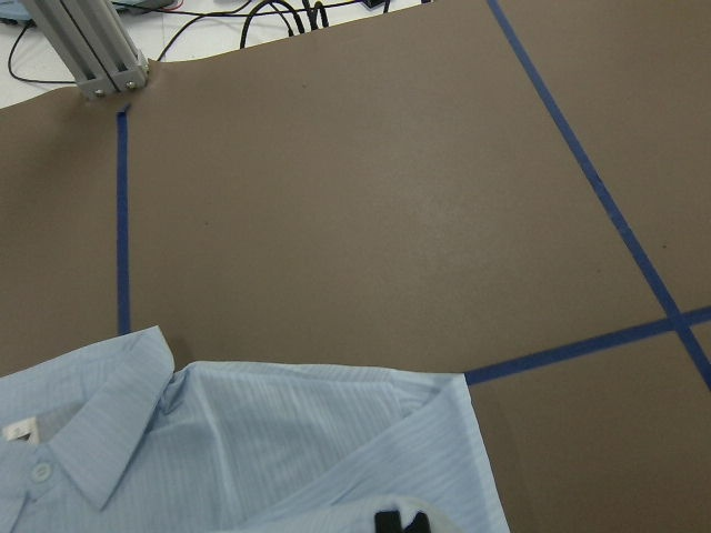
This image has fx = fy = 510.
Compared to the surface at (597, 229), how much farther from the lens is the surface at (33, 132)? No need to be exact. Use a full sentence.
The extra depth of the surface at (33, 132) over the surface at (597, 229) is 117 mm.
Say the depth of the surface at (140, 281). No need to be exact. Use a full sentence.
The camera is separated from the surface at (140, 281) by 421 mm.
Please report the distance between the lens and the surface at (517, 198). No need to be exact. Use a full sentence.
The distance from the camera to the surface at (517, 198) is 423 mm.
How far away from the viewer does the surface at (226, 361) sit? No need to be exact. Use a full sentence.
Looking through the camera, the surface at (226, 361) is about 380 mm away.
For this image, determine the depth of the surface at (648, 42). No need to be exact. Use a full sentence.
Along the camera's viewing axis, the surface at (648, 42) is 491 mm out.
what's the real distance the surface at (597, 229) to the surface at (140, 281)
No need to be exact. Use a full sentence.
Measured point to point, the surface at (597, 229) and the surface at (140, 281) are 367 mm apart.
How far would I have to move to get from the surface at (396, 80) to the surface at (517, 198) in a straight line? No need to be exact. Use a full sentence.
Measured point to point, the surface at (396, 80) and the surface at (517, 198) are 175 mm apart.
